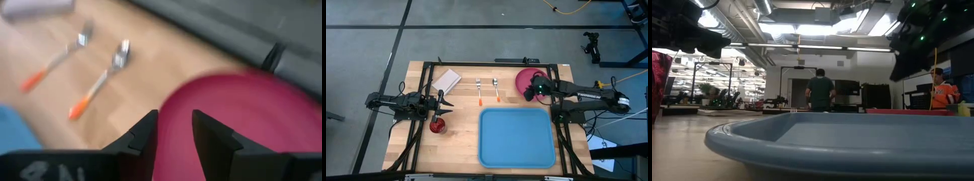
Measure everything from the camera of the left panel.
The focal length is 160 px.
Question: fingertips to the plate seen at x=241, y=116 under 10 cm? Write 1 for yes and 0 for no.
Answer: 0

